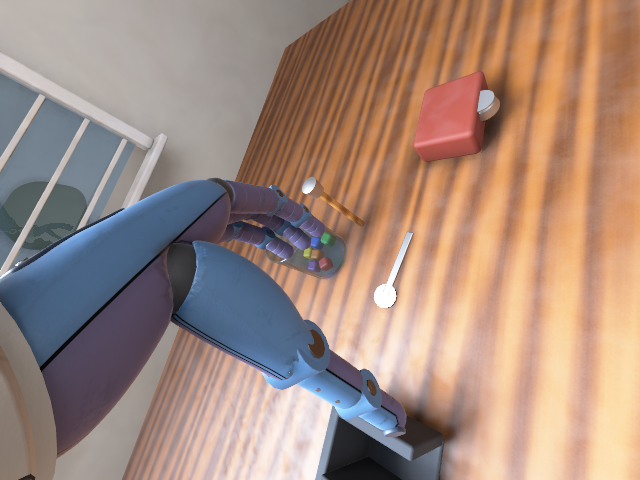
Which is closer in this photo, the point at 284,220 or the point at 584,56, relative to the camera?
the point at 284,220

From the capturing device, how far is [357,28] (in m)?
0.776

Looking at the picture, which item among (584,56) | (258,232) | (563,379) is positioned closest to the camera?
(258,232)

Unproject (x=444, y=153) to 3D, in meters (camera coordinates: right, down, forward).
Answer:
(0.196, -0.136, 0.425)

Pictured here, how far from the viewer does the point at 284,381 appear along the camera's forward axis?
10.2 cm

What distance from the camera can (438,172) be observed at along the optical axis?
0.443 m

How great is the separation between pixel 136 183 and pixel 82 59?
1.725 feet

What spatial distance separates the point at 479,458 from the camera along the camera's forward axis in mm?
289

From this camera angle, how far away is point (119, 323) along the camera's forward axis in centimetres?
6.0

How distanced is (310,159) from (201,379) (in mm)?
614

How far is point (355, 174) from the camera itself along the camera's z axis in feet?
1.863

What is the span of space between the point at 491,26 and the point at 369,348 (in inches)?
23.32

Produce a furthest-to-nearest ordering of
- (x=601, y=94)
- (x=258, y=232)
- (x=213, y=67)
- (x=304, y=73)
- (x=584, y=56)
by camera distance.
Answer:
(x=213, y=67)
(x=304, y=73)
(x=584, y=56)
(x=601, y=94)
(x=258, y=232)

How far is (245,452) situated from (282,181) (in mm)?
608

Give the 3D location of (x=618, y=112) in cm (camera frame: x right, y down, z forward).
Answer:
(35.1, -15.0, 31.7)

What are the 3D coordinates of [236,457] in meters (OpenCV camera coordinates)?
(-0.157, 0.408, 0.506)

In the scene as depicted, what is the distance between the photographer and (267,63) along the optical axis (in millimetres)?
1668

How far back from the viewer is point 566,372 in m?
0.270

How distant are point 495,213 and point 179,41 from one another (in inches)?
63.17

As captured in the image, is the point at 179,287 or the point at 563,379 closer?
the point at 179,287

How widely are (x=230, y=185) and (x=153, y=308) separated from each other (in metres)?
0.082

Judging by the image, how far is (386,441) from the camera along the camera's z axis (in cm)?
26.7

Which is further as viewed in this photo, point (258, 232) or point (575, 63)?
point (575, 63)
